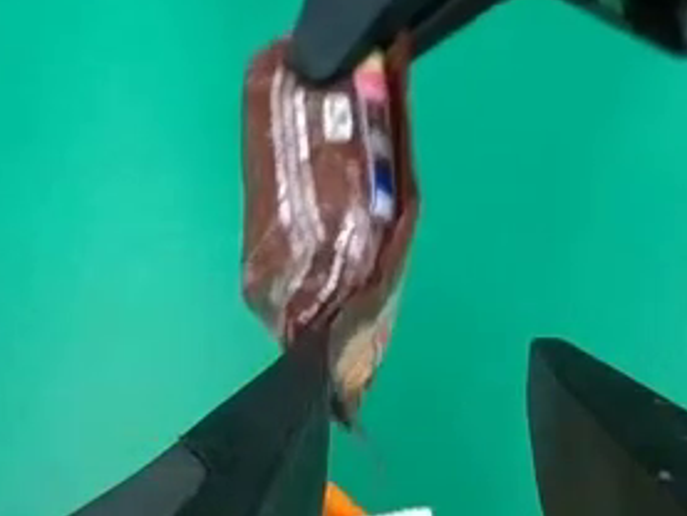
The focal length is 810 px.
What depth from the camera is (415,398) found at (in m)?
0.350

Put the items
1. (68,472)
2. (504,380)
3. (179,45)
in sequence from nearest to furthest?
1. (68,472)
2. (504,380)
3. (179,45)

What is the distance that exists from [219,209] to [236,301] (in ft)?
0.167

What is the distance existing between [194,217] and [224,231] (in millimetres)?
17

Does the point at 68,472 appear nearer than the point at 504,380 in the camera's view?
Yes

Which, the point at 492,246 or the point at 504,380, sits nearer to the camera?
the point at 504,380

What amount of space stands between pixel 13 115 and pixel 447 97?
0.229m

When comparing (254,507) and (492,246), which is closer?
(254,507)

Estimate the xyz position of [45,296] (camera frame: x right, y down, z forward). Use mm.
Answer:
(-134, 17, 358)

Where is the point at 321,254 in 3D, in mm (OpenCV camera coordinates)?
(-4, -1, 137)

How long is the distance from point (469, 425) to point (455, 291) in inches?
2.55

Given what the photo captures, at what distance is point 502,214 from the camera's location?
1.329 feet

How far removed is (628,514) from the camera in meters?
0.074

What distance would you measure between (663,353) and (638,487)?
327mm

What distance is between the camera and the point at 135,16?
45.0 centimetres

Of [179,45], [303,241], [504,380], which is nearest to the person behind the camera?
[303,241]

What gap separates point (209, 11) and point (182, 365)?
218 mm

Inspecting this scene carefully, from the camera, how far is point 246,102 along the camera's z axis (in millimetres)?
163

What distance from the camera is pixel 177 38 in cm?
44.4

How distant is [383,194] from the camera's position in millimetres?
141

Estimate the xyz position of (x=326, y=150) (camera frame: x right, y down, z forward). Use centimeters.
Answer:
(-0.3, -2.0, 14.7)

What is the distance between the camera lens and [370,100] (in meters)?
0.153

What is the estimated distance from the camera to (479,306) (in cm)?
37.7
